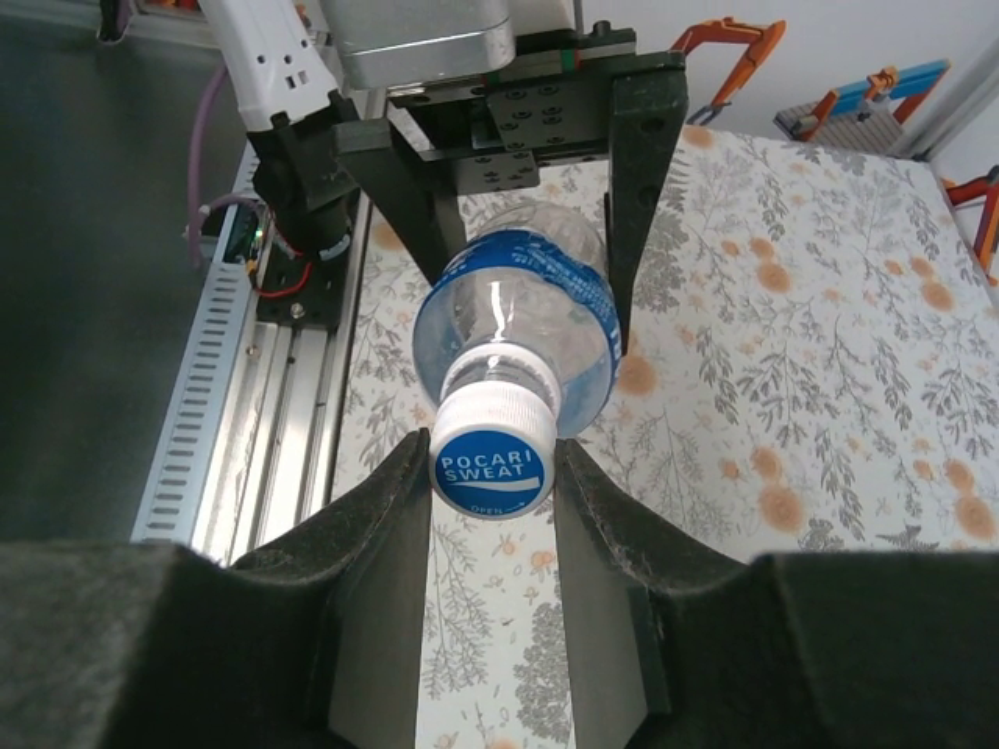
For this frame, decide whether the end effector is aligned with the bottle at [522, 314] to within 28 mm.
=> yes
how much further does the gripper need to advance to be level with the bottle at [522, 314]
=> 37 mm ahead.
